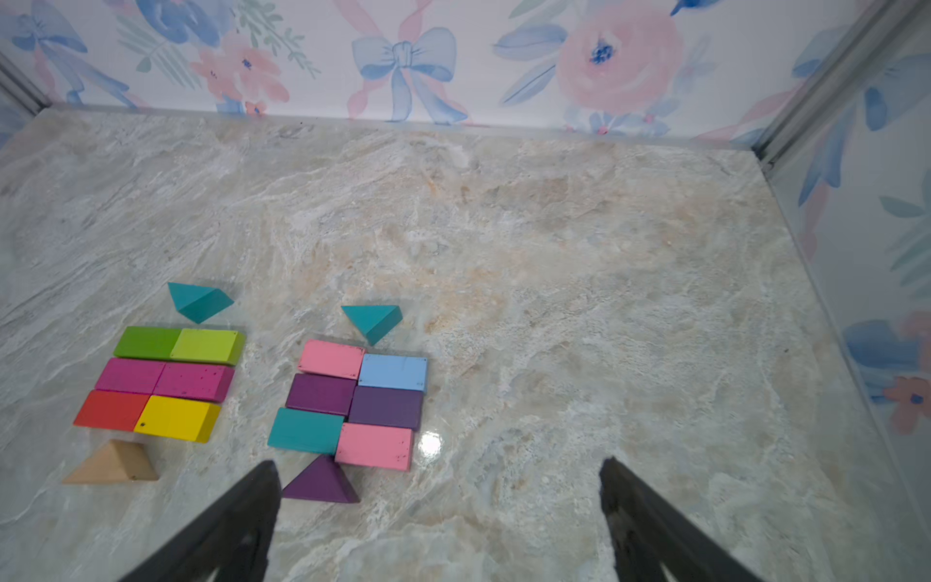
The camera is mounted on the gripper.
Prompt: How far does the TCP still need to travel forward to reach the level of the teal block located at (305, 431), in cm? Reply in plain English.
Response: Roughly 13.7 centimeters.

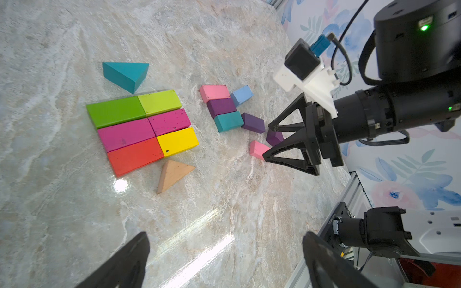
Prompt: How far does the TCP still need to travel forward to reach the level of the pink block located at (120, 135), in cm? Reply in plain English.
Response: Roughly 12.7 centimeters.

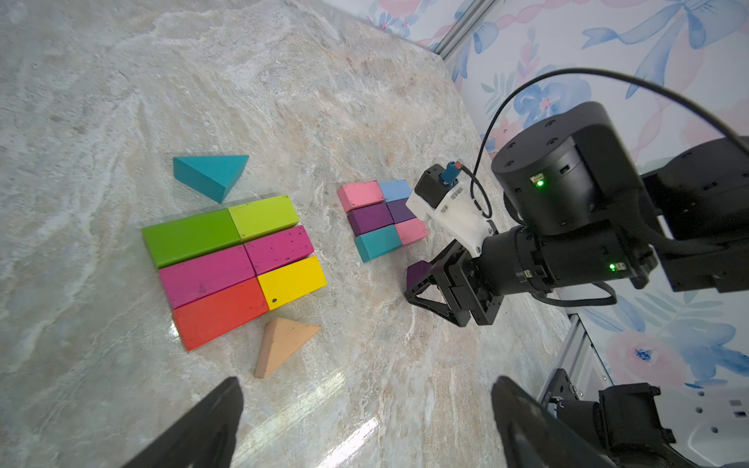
Prompt: How far does the TCP still need to travel forward to reach the level of the tan triangle, in cm? Reply in plain English.
Response: Roughly 9.1 centimeters.

